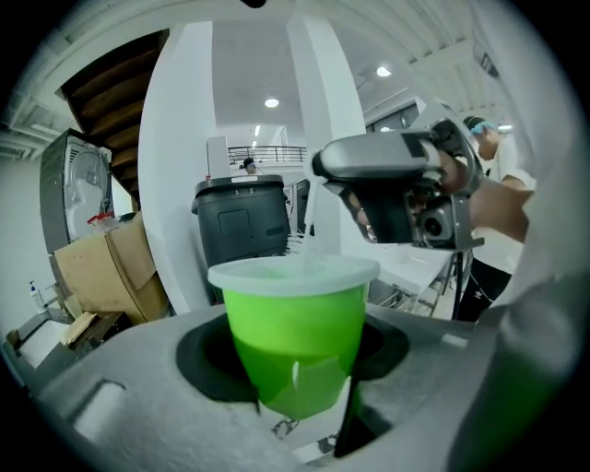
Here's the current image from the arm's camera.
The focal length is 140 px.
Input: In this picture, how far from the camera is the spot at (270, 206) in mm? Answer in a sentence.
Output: It's about 787 millimetres away.
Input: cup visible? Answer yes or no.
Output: yes
